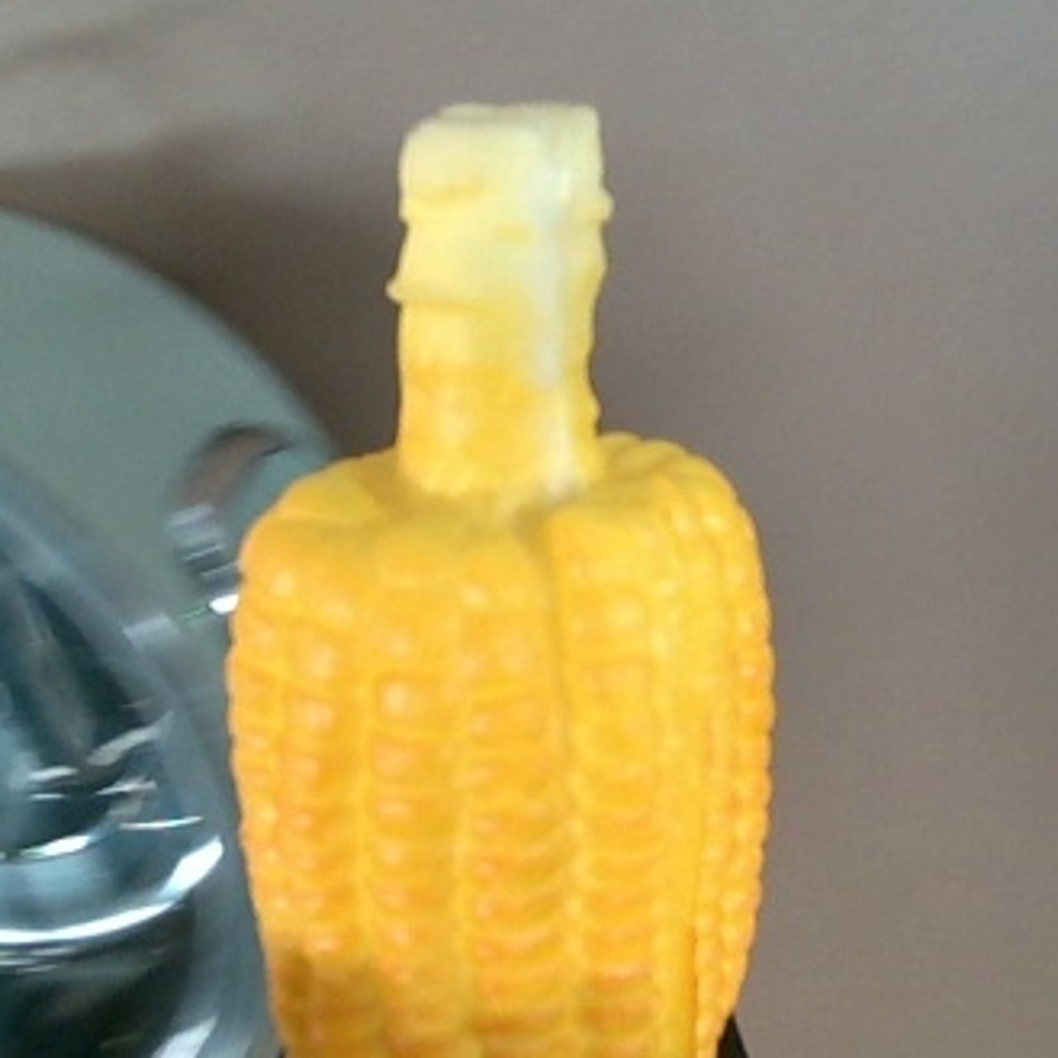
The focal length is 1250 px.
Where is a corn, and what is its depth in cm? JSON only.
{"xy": [506, 654], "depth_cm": 9.9}
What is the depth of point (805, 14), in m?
0.306
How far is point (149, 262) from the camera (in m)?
0.337
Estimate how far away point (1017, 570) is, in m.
0.363
